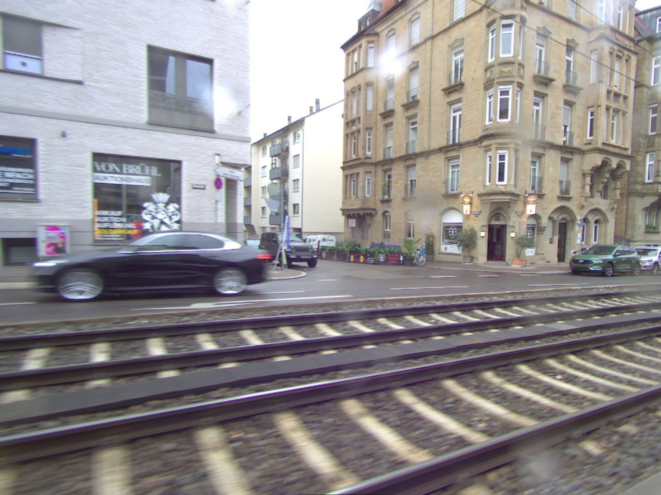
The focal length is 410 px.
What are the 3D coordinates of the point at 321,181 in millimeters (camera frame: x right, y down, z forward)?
(-1068, -7401, 47335)

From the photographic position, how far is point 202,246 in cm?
996

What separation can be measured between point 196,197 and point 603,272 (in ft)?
65.1

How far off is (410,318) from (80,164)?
453 inches

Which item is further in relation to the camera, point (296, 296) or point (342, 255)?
point (342, 255)

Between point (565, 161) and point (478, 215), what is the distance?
7722mm

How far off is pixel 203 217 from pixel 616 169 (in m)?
28.4

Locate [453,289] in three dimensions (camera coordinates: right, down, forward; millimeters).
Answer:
(3487, 1151, 11344)

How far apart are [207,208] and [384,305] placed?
30.2ft

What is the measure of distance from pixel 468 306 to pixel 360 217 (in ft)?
90.0

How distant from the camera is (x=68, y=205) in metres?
13.1

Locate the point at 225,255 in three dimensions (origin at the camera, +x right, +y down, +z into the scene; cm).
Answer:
(-245, 19, 961)

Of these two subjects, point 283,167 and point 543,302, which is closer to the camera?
point 543,302

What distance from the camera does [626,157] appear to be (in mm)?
28018

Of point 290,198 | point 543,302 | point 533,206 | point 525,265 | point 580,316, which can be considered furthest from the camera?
point 290,198

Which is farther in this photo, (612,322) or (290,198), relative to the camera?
(290,198)

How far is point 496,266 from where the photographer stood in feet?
71.8

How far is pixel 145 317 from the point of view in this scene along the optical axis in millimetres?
6478

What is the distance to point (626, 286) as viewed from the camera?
1342 cm

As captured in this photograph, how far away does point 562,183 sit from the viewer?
26.5 metres

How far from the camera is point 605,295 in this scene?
37.8ft

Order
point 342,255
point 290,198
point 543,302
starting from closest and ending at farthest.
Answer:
point 543,302, point 342,255, point 290,198

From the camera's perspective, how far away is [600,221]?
1140 inches
